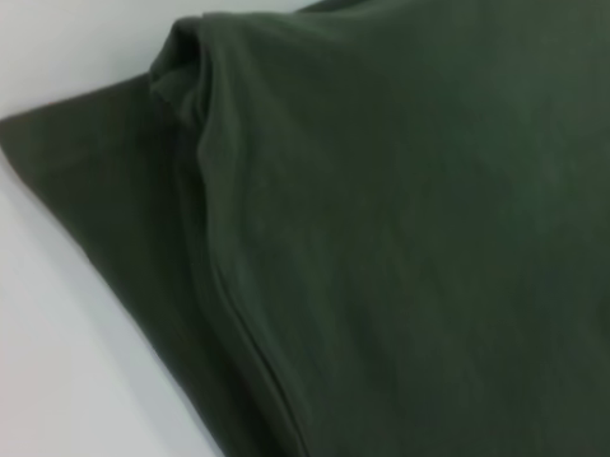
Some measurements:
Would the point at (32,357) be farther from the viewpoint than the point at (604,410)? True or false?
false
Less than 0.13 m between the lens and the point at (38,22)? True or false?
false
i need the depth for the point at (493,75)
0.28 m
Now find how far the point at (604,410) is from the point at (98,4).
0.21 m
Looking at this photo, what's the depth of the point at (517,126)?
0.28 m
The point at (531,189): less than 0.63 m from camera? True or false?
true
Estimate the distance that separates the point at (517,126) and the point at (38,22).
0.16 m
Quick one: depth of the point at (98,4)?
0.26 m
